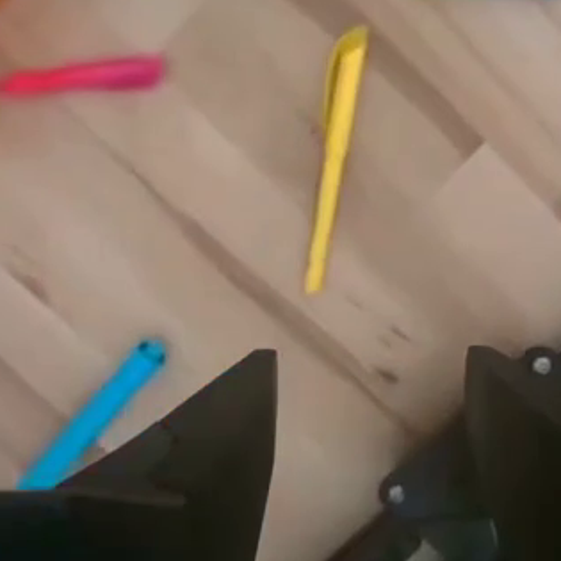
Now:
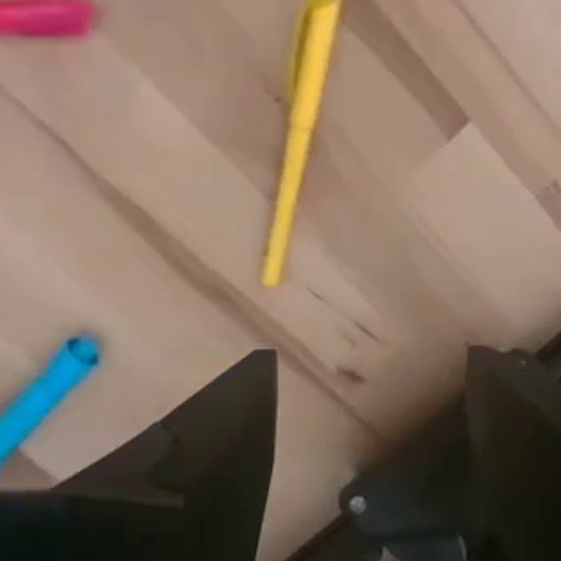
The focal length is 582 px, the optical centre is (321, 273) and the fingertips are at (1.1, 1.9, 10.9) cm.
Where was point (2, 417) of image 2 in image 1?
[82, 412]
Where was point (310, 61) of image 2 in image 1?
[341, 98]
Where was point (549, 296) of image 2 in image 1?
out of view
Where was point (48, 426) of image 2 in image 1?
[121, 419]
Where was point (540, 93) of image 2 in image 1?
[546, 115]
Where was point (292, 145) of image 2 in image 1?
[328, 171]
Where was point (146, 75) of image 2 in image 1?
[208, 118]
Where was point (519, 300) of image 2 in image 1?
[539, 302]
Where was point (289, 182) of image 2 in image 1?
[326, 203]
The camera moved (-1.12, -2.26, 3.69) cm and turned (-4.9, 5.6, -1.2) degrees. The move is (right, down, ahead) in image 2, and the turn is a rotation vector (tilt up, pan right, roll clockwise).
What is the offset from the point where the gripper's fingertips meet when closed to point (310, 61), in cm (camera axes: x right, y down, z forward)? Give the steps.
Same point in image 1: (341, 98)
Lens distortion: small
With the camera's turn undone = (341, 98) rotated by (4.9, -5.6, 1.2) degrees = (288, 42)
Shift in x = 288 - 310 = -22 px
Pixels from centre = 288 - 321 = -33 px
Depth = (focal length · move right - pixels from centre · move ahead) / shift = (582 · (-1.12) - (-33) · 3.69) / (-22) = (-651.84 - (-121.77)) / (-22) = -530.07 / (-22) = 24.1 cm
Right of the camera = (x - centre x) · depth / focal length = (310 - 321) · 24.1 / 582 = -0.5 cm
Down from the camera = (y - centre y) · depth / focal length = (61 - 273) · 24.1 / 582 = -8.8 cm
Offset = (right, down, depth) - fingertips = (-0.5, -8.8, 24.1) - (1.1, 1.9, 10.9) = (-1.6, -10.7, 13.2) cm
Between the fingers? no
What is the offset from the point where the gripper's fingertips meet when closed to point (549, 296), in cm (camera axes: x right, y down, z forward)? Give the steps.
Same point in image 1: out of view, so can't triangulate
Depth by eye ≈ 29.5 cm
Right of the camera = (x - centre x) · depth / focal length = (549 - 321) · 29.5 / 582 = 11.6 cm
Down from the camera = (y - centre y) · depth / focal length = (296 - 273) · 29.5 / 582 = 1.2 cm
Offset = (right, down, depth) - fingertips = (11.6, 1.2, 29.5) - (1.1, 1.9, 10.9) = (10.5, -0.7, 18.6) cm
Between the fingers? no
